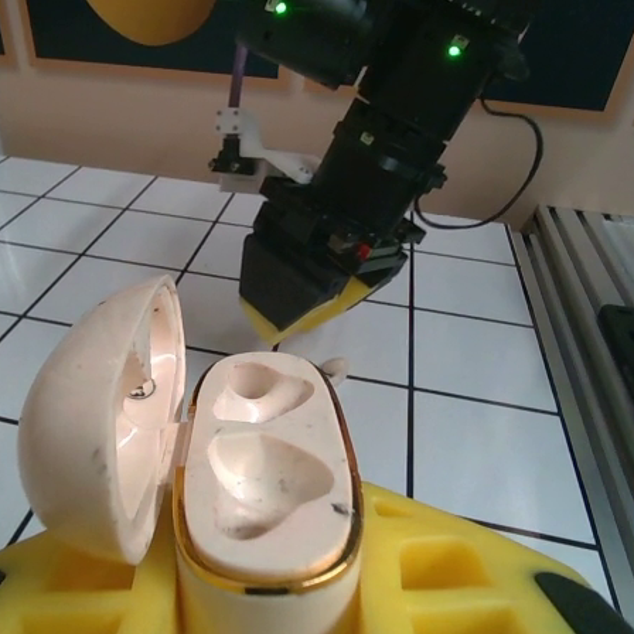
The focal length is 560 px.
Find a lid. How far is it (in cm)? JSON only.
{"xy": [96, 433], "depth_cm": 5.7}
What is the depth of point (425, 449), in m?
0.35
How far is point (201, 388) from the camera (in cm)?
8.9
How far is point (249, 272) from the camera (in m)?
0.32
